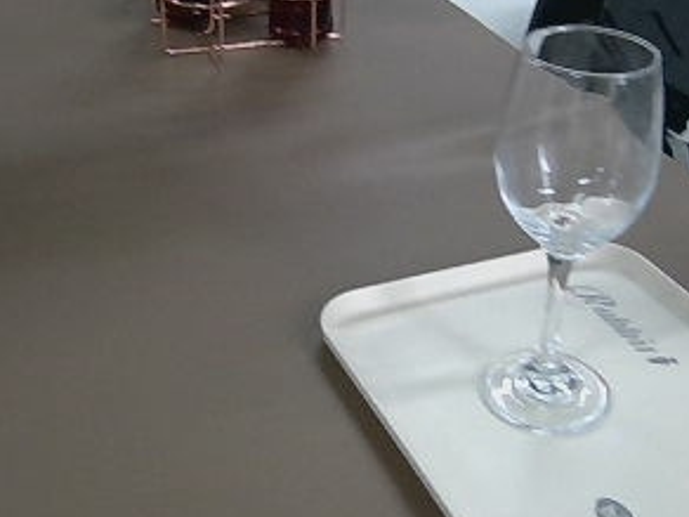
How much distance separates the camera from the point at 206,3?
99.2cm

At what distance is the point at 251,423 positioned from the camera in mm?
563

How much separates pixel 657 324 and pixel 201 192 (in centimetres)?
31.4

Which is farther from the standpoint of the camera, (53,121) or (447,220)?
(53,121)

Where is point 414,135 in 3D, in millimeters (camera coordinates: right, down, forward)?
(53, -94, 828)

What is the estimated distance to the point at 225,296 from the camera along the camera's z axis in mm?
653

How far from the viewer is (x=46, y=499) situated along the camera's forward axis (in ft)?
1.697

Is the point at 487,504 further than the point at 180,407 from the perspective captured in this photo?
No

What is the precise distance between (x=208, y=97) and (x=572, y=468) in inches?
18.33

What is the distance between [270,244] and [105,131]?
0.676 feet

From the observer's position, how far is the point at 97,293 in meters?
0.653

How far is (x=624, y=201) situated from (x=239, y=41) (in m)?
0.538

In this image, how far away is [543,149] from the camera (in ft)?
1.624

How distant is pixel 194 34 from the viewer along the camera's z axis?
3.228 feet

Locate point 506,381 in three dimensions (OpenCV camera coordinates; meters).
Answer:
(0.086, 0.065, 0.588)

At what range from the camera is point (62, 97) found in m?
0.873

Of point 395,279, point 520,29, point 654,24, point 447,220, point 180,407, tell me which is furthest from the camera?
point 520,29

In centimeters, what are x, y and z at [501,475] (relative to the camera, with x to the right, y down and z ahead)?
(7.5, 10.4, 53.5)

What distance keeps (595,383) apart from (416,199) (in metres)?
0.207

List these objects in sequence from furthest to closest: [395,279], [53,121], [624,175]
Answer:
[53,121] → [395,279] → [624,175]

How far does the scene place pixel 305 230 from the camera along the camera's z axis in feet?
2.344

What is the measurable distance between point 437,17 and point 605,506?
0.618m
